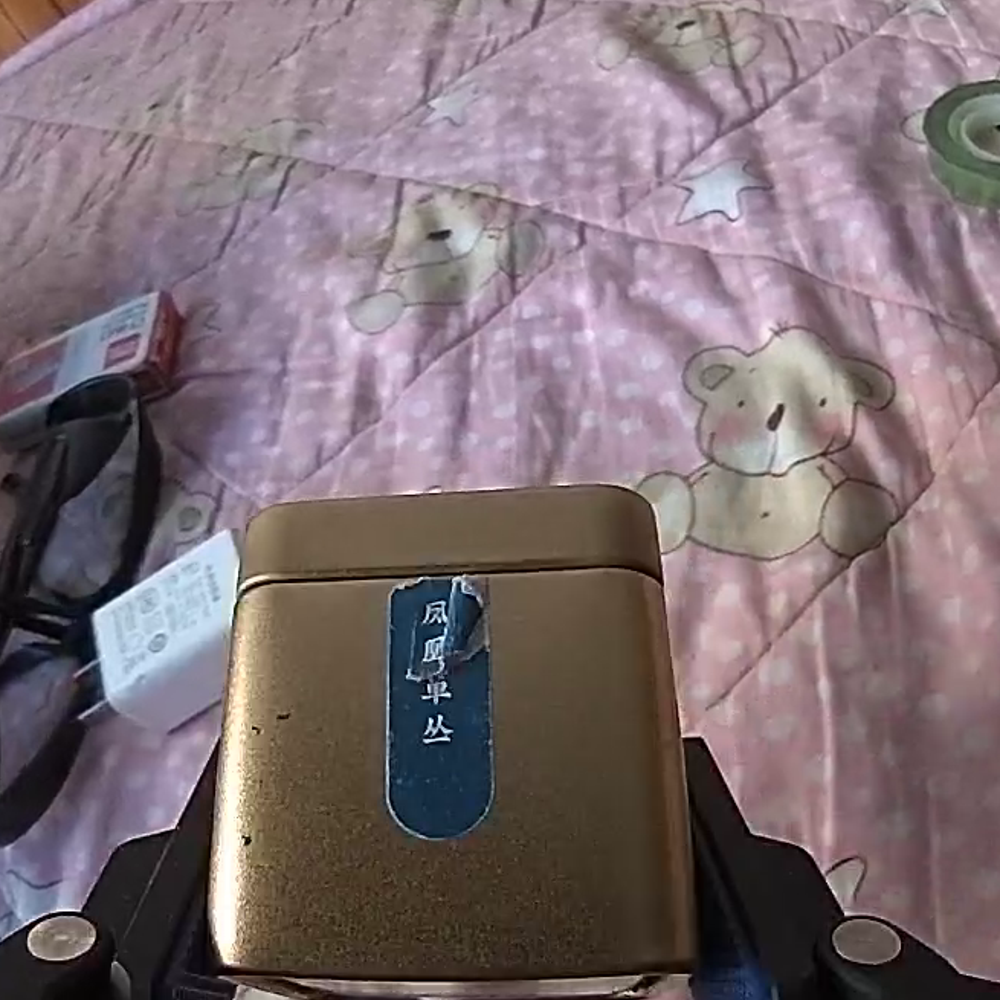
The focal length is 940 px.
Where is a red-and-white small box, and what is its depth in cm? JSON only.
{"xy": [139, 332], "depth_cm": 28.8}
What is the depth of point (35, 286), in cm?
37.6
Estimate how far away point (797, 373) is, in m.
0.198
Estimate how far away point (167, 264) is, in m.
0.331
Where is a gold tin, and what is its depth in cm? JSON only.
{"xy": [562, 898], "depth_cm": 7.7}
